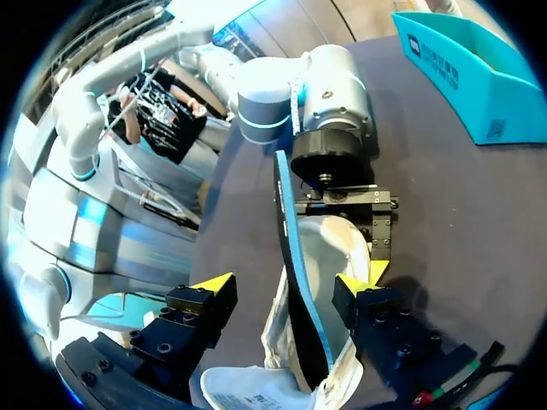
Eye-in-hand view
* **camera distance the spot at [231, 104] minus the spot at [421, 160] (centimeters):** 11.1
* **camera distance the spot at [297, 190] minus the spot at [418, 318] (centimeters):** 17.2
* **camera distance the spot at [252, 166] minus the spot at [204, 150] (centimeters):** -59.0
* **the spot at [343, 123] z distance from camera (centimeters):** 19.1
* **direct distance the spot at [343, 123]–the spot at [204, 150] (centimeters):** 103.1
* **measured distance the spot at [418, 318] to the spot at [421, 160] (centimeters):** 21.5
